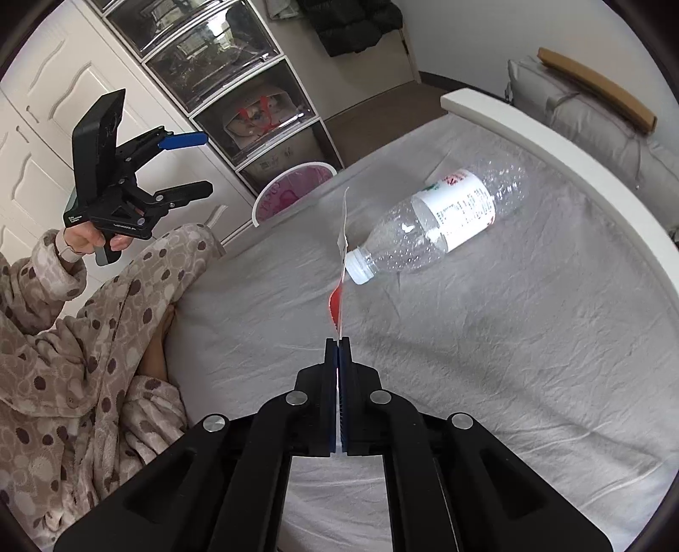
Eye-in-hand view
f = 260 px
- real distance the spot at (x=198, y=246) to the spot at (x=298, y=215): 22.5 cm.
- the spot at (x=496, y=162) depth value: 19.6 cm.
- farther target (the spot at (x=335, y=163), the spot at (x=357, y=447)): The spot at (x=335, y=163).
- estimated depth of the spot at (x=287, y=312): 28.7 cm.
- the spot at (x=357, y=447)–the spot at (x=496, y=162) distance: 25.8 cm.
- measured depth of the spot at (x=298, y=215): 35.2 cm.
- depth reading for the spot at (x=395, y=91): 128.1 cm.
- Distance (the spot at (x=395, y=91), the spot at (x=335, y=163)): 80.8 cm.
